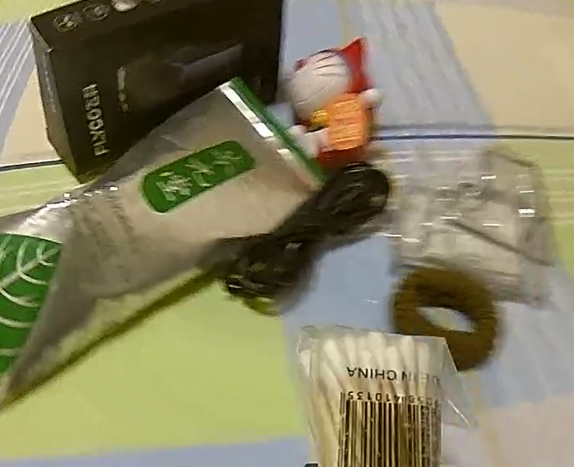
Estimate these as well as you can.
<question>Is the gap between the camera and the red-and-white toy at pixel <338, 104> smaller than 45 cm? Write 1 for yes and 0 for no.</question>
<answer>1</answer>
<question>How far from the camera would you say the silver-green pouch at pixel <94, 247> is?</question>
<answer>The depth is 23.7 cm.</answer>
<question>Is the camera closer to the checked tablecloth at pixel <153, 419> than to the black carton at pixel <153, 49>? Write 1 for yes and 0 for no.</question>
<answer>1</answer>
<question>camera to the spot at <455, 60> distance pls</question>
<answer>41.0 cm from the camera.</answer>
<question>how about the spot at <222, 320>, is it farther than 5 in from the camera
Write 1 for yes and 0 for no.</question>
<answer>1</answer>
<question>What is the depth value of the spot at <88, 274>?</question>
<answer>I'd say 23.7 cm.</answer>
